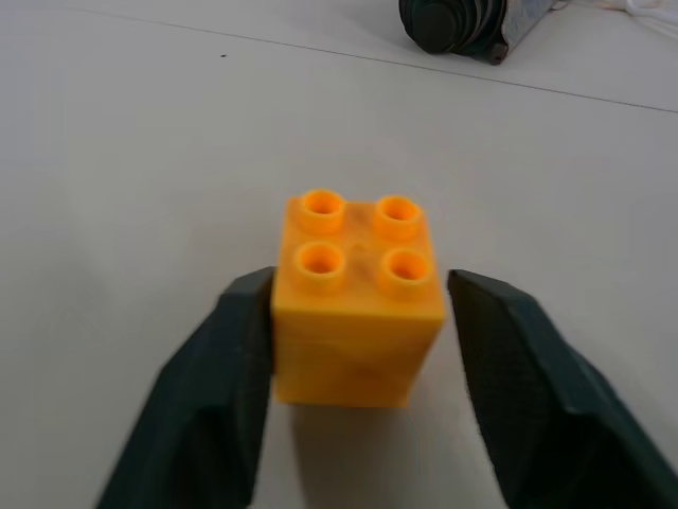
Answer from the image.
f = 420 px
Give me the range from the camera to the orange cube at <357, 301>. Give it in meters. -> 0.078 m
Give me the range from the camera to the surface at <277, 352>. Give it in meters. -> 0.086 m
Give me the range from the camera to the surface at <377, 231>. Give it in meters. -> 0.088 m
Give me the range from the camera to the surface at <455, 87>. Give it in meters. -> 0.218 m
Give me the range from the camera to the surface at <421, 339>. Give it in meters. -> 0.082 m
